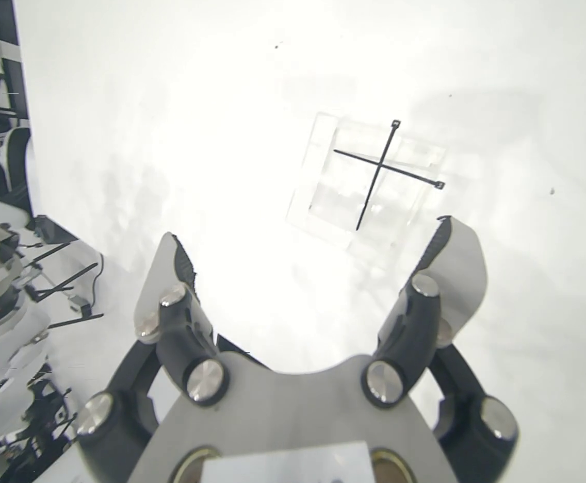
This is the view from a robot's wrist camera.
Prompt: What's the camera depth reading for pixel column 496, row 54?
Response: roughly 13.5 cm

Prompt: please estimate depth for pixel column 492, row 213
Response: roughly 16.1 cm

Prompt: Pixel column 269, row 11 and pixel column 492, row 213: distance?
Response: roughly 25.3 cm

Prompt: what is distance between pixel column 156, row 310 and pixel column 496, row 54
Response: roughly 23.7 cm

